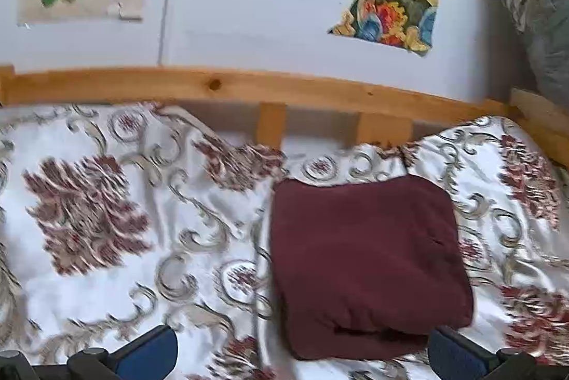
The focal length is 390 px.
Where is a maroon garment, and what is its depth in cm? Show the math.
Pixel: (368, 269)
Edge pixels: (273, 272), (463, 264)
Size in the image = √((463 − 273)² + (272 − 264)²) = 190 px
Real size ≈ 20.3 cm
Distance = focal length × real size ÷ size in the image = 390 × 20.3 ÷ 190 = 41.7 cm
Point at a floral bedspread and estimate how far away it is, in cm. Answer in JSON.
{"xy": [48, 231], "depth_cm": 34.2}
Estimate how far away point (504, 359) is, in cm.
9.1
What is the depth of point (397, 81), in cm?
76.4
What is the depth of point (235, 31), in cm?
64.0
